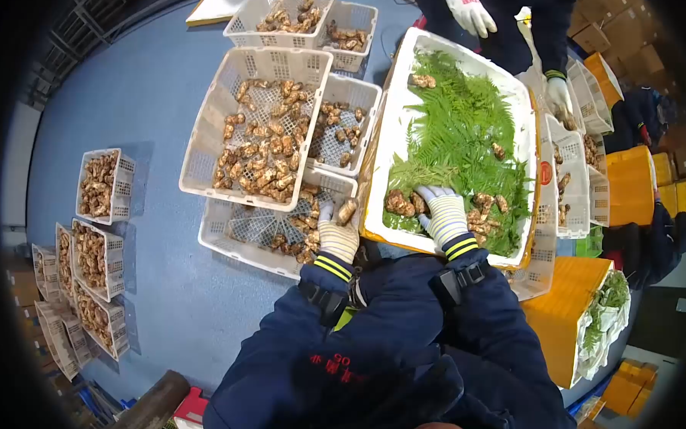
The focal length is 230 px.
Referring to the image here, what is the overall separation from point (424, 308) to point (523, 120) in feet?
2.076

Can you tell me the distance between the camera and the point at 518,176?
524 mm

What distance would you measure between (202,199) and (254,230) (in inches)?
11.72

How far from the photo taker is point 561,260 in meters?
0.848

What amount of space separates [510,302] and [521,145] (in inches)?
19.17

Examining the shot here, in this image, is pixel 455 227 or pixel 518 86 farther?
pixel 518 86

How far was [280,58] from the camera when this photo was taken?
60.3 centimetres

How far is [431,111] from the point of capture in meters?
0.526

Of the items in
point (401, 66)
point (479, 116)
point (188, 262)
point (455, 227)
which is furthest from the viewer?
point (188, 262)

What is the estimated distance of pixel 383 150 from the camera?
0.460 metres

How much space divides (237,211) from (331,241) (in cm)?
58.0

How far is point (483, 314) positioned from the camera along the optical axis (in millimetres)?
320

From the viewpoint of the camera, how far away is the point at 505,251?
497 millimetres

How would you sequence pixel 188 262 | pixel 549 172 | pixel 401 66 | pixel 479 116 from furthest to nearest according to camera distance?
pixel 188 262
pixel 549 172
pixel 479 116
pixel 401 66

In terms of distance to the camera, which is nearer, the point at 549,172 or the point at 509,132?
the point at 509,132

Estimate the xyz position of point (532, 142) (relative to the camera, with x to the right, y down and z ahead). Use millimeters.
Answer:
(556, -210, 496)

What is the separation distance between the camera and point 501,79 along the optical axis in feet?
1.716

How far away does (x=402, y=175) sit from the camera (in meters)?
0.517

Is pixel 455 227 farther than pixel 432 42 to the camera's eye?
No

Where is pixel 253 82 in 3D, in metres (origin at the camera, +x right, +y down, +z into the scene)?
(-0.334, -0.474, 0.704)

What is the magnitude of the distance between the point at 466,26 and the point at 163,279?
149.5 cm

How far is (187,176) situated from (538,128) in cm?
106.1

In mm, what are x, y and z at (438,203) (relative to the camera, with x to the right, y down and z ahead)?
(192, -22, 442)
